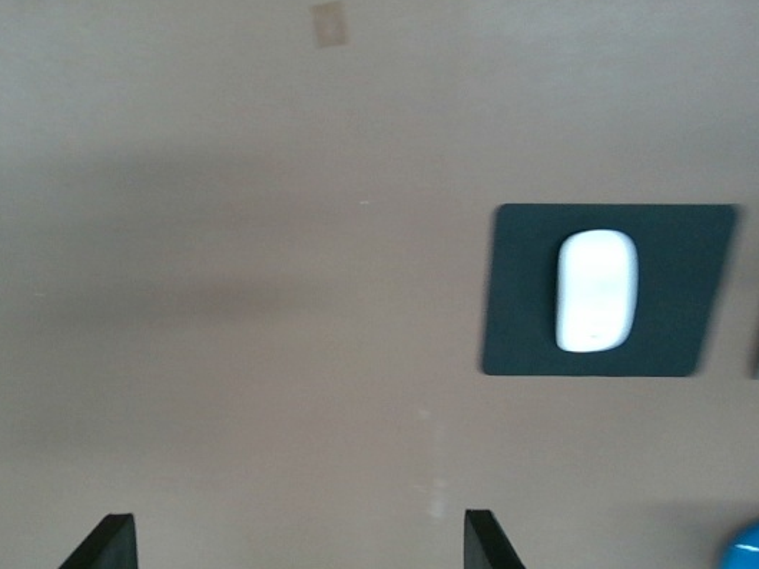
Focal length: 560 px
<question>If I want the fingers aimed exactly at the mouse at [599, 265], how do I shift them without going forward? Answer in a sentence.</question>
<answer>For the TCP to aim directly at the mouse at [599, 265], the required in-plane correction is 22.9 centimetres right and 7.4 centimetres up.</answer>
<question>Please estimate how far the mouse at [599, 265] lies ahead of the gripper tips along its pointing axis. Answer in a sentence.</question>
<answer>In the gripper's forward direction, the gap from the tips to the mouse at [599, 265] measures 30.8 centimetres.</answer>
